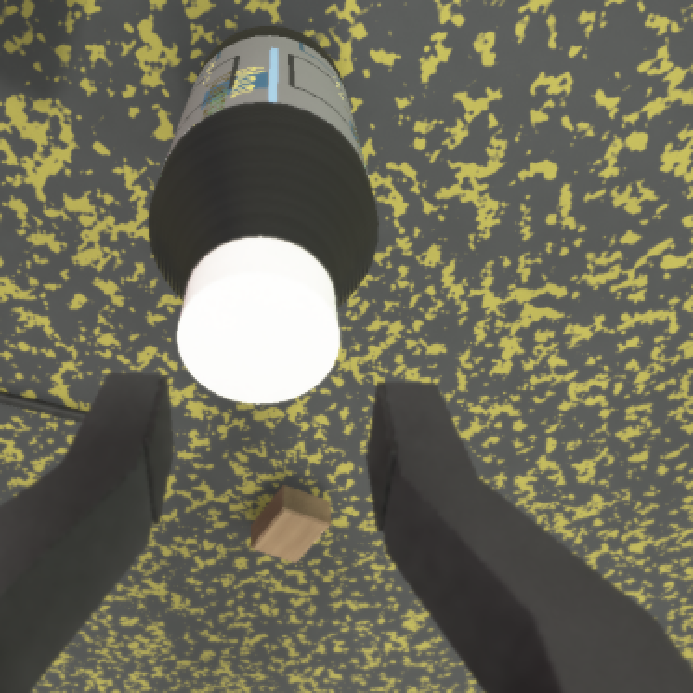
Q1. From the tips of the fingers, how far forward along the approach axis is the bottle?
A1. 3.1 centimetres

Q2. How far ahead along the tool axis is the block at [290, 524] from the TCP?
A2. 14.0 centimetres

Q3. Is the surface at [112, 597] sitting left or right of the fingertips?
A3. Left

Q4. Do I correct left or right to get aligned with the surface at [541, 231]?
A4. Right

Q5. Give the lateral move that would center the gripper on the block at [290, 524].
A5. 0.7 centimetres to the right

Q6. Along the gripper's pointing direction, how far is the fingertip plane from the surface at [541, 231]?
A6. 15.1 centimetres

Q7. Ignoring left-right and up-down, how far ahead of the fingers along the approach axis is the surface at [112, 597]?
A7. 16.1 centimetres

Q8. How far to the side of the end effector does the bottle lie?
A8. 0.2 centimetres to the left

